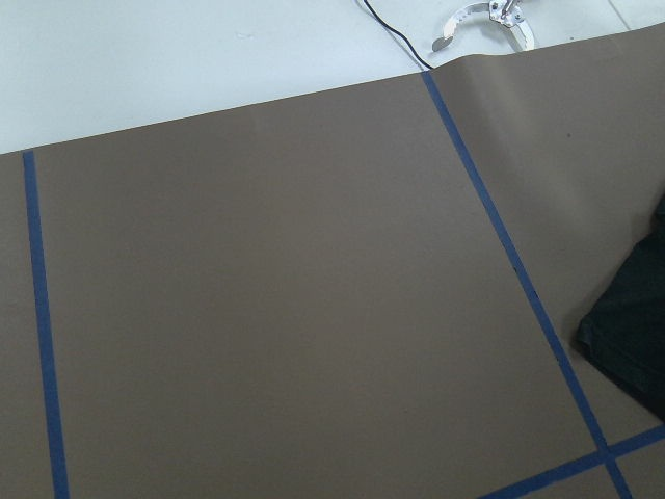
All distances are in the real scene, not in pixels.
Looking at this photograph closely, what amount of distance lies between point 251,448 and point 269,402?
3.5 centimetres

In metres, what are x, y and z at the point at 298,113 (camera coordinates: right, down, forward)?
(-0.034, -0.139, 0.484)

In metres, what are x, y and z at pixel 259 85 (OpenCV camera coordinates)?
(-0.094, -0.213, 0.617)

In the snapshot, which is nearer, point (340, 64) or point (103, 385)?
point (103, 385)

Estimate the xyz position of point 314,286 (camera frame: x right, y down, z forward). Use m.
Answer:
(-0.016, 0.029, 0.417)

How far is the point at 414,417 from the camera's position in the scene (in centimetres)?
38.3

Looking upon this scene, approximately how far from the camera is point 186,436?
0.363m

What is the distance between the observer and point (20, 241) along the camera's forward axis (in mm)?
410

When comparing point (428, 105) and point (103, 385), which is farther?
point (428, 105)

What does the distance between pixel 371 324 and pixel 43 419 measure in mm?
262

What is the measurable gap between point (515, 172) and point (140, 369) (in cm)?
38.7

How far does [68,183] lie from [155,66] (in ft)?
0.820

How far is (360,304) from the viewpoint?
0.414 meters

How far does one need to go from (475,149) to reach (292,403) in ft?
0.993

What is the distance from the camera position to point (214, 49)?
63.2 cm

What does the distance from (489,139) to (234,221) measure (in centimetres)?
26.9

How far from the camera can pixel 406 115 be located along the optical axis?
494 millimetres

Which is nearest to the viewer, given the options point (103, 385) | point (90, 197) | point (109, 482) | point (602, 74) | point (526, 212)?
point (109, 482)

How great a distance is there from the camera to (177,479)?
35.2cm

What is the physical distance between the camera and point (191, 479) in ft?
1.157

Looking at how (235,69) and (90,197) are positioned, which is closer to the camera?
(90,197)

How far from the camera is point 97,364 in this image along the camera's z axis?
0.377m

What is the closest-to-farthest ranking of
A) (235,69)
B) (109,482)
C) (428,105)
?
(109,482)
(428,105)
(235,69)
